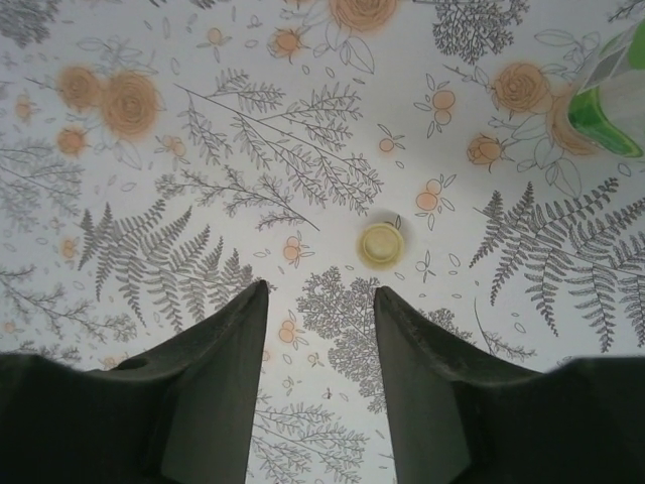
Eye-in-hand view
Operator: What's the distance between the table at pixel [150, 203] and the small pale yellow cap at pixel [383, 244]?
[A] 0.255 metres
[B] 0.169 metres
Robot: B
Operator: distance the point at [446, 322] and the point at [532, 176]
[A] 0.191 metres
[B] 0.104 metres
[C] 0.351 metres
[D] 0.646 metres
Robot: B
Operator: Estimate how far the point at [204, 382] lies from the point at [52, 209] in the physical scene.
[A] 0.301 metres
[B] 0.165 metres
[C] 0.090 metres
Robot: A
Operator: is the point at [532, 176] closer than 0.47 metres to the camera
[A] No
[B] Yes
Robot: B
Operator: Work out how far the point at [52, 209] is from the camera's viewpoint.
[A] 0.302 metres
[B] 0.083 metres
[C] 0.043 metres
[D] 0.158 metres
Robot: A
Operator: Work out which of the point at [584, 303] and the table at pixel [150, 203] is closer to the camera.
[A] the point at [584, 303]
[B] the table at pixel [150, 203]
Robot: A
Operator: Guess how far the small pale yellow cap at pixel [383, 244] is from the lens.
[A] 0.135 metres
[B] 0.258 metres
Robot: B
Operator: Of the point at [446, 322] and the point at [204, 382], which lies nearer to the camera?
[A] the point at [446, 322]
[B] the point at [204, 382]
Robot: B
